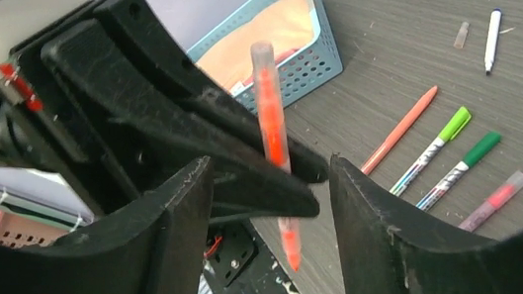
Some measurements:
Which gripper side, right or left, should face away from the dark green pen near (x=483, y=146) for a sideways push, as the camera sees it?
left

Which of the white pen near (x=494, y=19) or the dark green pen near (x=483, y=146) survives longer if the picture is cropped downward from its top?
the dark green pen

